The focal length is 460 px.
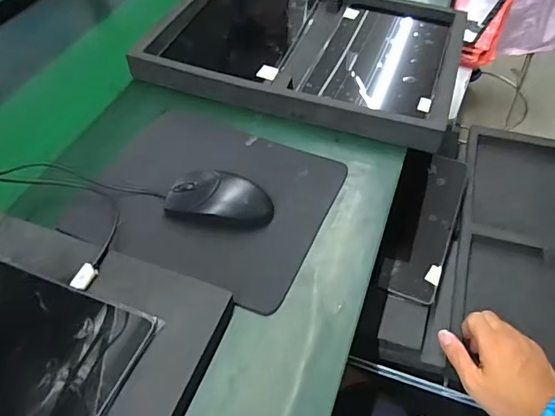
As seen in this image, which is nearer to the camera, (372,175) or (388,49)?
(372,175)

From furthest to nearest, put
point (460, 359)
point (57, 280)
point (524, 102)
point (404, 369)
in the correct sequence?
1. point (524, 102)
2. point (404, 369)
3. point (460, 359)
4. point (57, 280)

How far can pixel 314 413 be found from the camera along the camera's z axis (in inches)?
14.96

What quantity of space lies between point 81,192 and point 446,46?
51.8 centimetres

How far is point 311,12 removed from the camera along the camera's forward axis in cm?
71.7

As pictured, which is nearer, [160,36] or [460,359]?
[460,359]

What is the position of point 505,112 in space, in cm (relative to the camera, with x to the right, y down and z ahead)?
(81.5, -34.0, 153.2)

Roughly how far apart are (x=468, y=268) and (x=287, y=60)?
38.4 cm

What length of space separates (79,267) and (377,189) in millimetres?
309

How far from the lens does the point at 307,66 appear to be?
2.053 ft

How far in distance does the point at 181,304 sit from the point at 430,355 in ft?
1.00

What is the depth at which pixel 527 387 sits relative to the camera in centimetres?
47.0

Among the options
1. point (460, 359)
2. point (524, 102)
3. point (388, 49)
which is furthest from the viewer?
point (524, 102)

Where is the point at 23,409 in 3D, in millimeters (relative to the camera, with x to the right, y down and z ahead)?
(-357, 286, 724)

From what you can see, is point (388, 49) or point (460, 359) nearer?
point (460, 359)

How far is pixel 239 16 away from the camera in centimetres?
74.8

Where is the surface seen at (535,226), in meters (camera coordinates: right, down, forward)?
(0.397, 0.029, 0.665)

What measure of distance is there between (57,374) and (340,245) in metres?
0.54

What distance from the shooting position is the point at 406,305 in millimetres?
551

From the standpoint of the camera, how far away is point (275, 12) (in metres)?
1.11

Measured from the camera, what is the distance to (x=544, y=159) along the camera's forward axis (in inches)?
29.49

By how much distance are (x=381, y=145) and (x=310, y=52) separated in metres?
0.19

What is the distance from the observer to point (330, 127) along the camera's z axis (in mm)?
579
